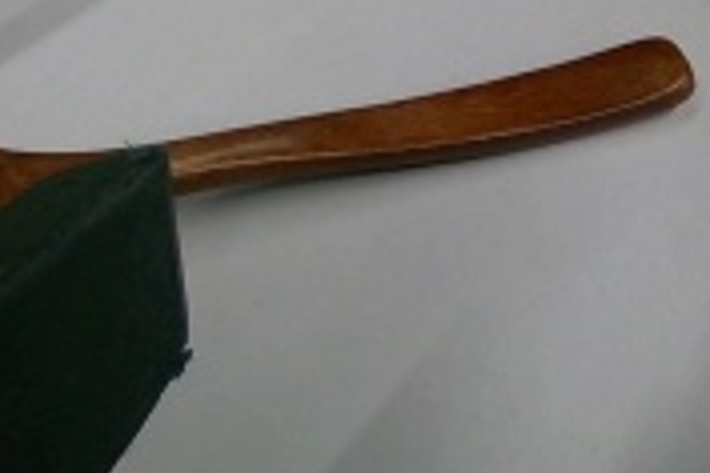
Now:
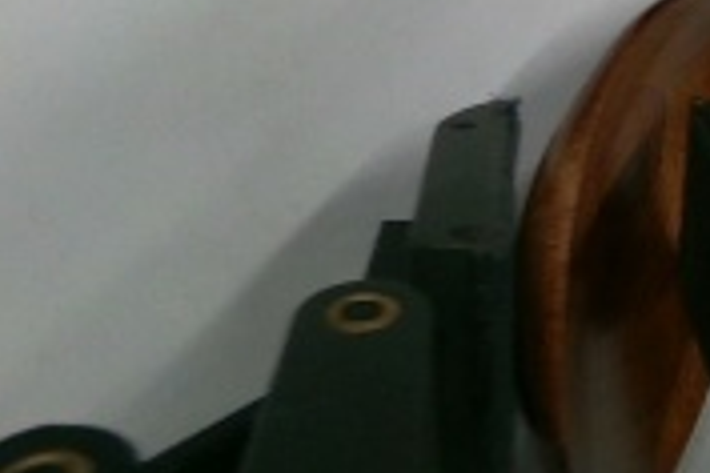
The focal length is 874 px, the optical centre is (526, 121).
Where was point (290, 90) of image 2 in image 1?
out of view
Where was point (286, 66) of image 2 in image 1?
out of view
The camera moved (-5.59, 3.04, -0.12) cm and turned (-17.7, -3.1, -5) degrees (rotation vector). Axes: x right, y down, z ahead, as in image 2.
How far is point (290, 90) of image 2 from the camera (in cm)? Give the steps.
Same point in image 1: out of view, so can't triangulate
Estimated depth ≈ 12.2 cm
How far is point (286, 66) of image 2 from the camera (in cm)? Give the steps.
Same point in image 1: out of view, so can't triangulate
Estimated depth ≈ 12.3 cm
